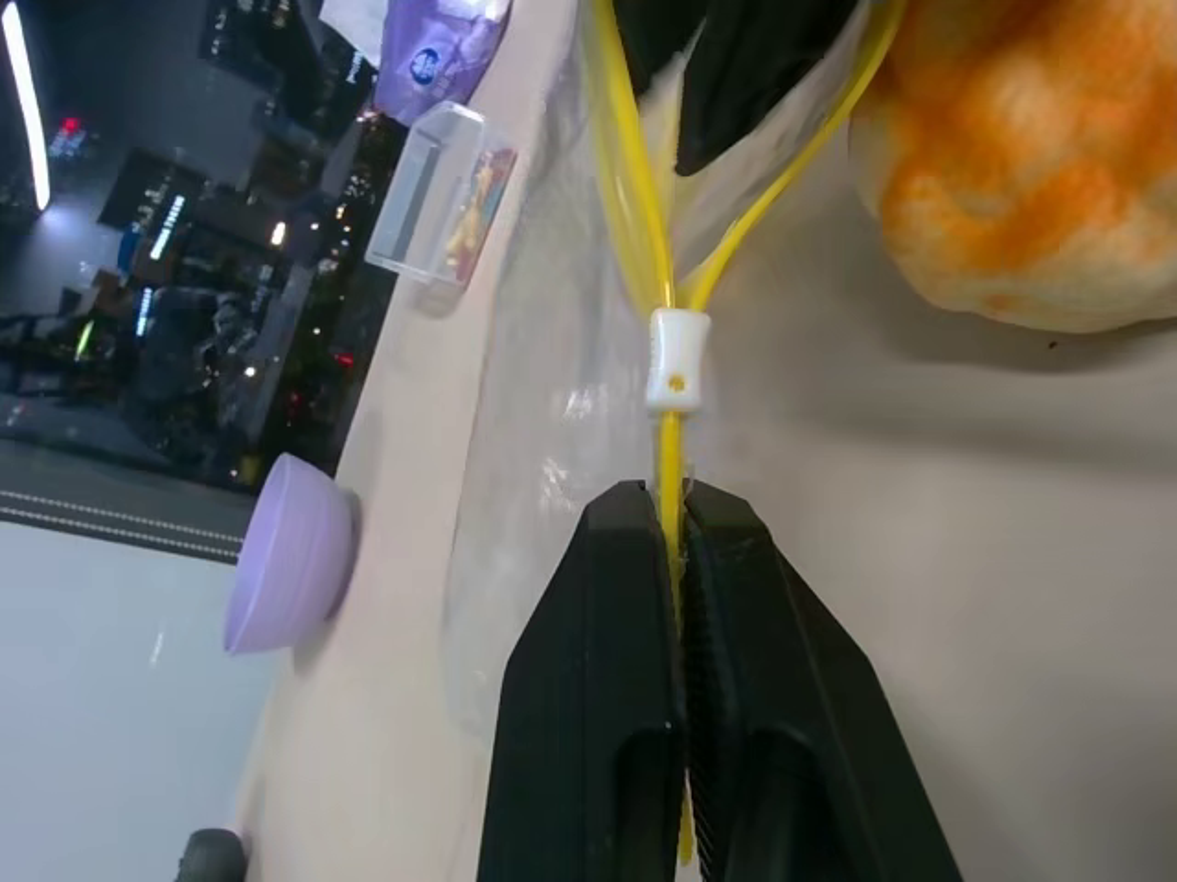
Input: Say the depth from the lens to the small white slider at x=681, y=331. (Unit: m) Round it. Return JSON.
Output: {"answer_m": 0.09}
